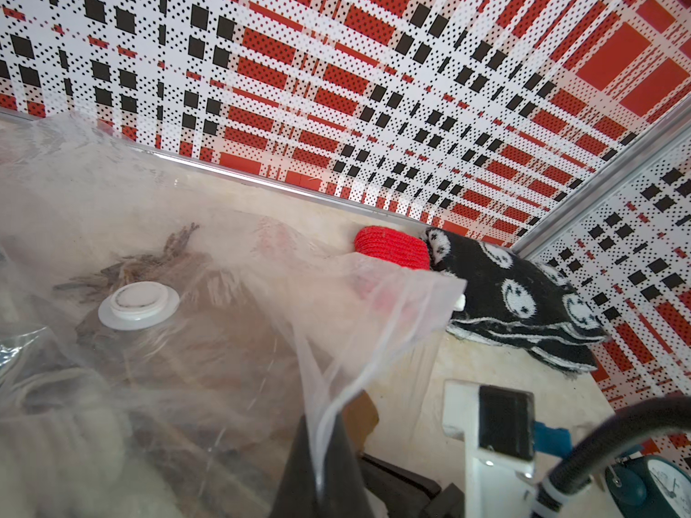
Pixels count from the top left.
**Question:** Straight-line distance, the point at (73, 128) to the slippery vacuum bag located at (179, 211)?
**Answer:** Between the point at (73, 128) and the slippery vacuum bag located at (179, 211), the distance is 19 centimeters.

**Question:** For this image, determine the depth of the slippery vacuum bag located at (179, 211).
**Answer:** From where the picture was taken, the slippery vacuum bag located at (179, 211) is about 37 centimeters away.

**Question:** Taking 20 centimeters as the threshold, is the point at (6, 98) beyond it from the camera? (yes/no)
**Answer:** Yes.

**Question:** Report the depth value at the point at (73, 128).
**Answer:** The distance from the camera to the point at (73, 128) is 37 centimeters.

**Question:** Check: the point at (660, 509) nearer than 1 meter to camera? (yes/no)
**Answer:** Yes.

